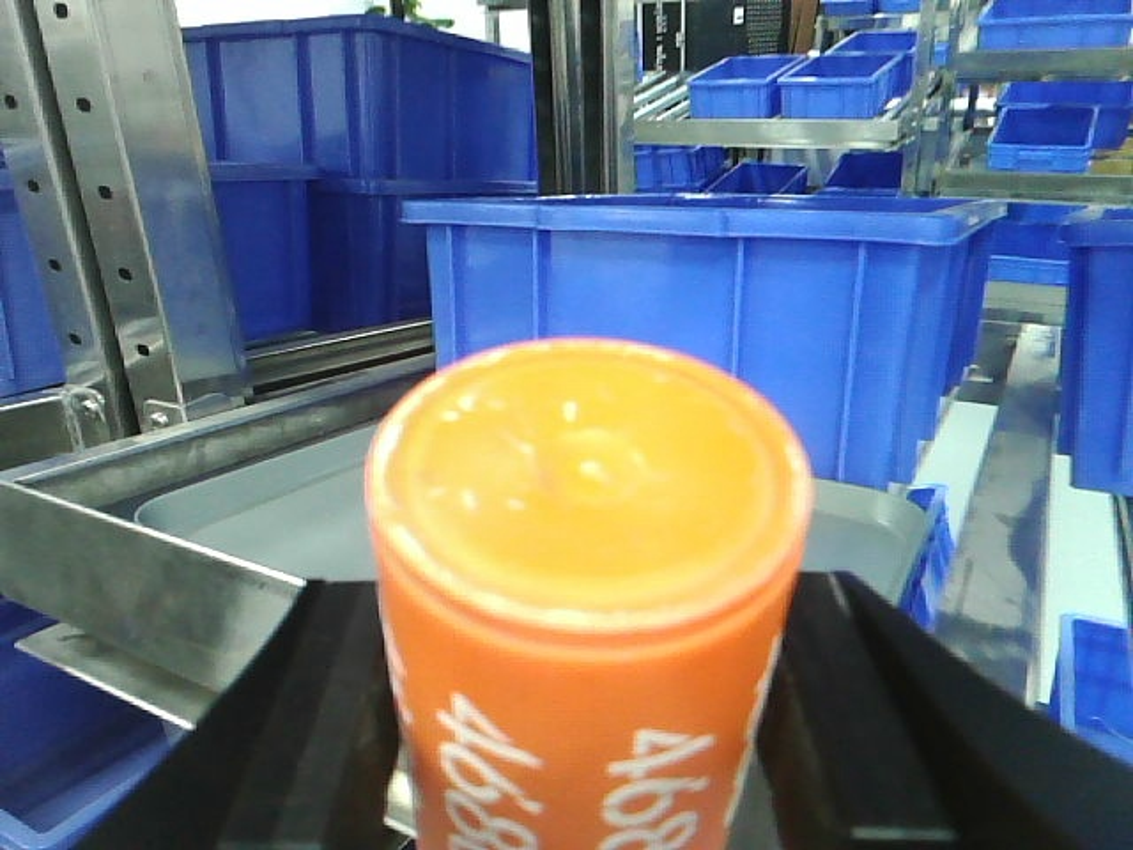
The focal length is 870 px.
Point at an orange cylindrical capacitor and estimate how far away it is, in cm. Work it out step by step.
Pixel: (588, 514)
Opposite edges: (379, 594), (792, 594)
Size in pixels = 792 - 379 = 413 px
Actual size ≈ 4.1 cm
Distance = focal length × actual size / size in pixels = 870 × 4.1 / 413 = 8.6 cm
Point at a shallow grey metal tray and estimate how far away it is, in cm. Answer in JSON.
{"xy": [268, 514], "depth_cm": 50.0}
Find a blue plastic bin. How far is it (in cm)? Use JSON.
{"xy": [709, 301], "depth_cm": 53.2}
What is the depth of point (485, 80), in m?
1.020
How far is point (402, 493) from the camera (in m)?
0.087
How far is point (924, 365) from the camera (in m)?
0.502
